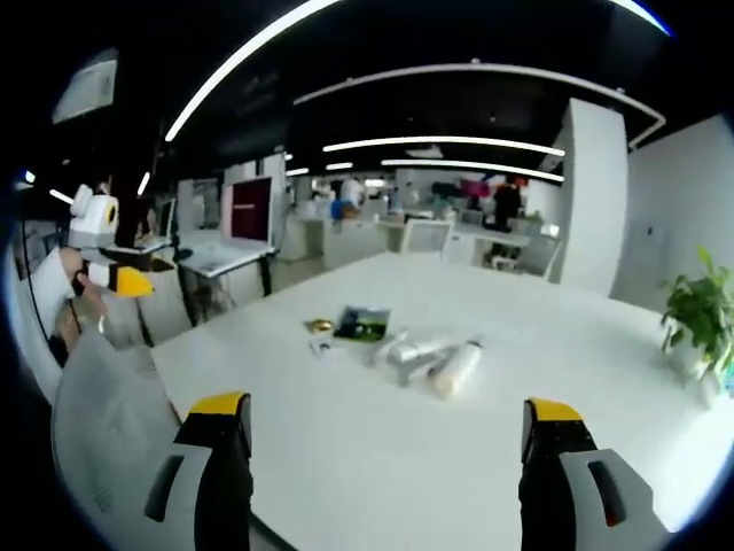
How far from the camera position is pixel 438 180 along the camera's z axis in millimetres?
4584

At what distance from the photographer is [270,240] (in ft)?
2.341

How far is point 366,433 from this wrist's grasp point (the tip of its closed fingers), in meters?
0.218

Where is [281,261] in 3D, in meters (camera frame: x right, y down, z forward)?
(-1.660, -0.433, 3.732)

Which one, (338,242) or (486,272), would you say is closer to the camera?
(486,272)

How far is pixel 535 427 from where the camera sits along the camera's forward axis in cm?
7.2

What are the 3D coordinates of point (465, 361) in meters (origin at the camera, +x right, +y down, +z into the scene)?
(0.142, 0.127, 0.392)

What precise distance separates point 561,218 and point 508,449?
3213 mm

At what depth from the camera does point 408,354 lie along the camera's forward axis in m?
0.425

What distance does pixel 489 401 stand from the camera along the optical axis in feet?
1.115

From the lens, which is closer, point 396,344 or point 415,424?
point 415,424

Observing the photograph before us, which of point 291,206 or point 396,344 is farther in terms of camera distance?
point 291,206

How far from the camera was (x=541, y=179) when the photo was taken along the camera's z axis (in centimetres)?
370.6

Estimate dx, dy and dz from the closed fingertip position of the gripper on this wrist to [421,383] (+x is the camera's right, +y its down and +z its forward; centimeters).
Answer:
(5.4, 10.8, 25.9)

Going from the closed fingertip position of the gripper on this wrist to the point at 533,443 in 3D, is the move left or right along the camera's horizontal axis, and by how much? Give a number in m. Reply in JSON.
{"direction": "right", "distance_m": 0.047}

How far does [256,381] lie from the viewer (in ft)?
1.179

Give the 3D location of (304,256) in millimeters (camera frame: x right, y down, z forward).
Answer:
(-1268, -501, 3778)

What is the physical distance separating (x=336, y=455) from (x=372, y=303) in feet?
1.551

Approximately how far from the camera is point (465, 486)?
0.204 meters

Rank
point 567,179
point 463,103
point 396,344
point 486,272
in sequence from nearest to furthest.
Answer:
point 396,344, point 486,272, point 567,179, point 463,103

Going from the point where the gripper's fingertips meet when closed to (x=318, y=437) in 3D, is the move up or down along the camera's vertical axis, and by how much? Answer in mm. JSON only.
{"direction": "down", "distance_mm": 146}

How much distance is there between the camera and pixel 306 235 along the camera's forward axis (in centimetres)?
365.7

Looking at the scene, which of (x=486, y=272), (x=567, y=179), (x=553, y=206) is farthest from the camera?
(x=553, y=206)

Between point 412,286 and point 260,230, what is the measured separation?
0.552m

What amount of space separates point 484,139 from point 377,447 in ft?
16.309

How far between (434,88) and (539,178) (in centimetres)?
269.7

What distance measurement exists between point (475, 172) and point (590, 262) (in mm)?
3004
